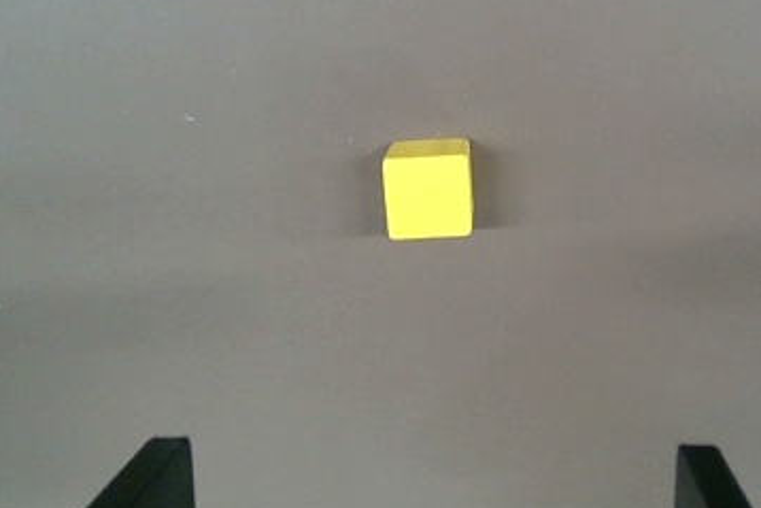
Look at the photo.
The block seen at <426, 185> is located 32 cm from the end effector's fingertips.
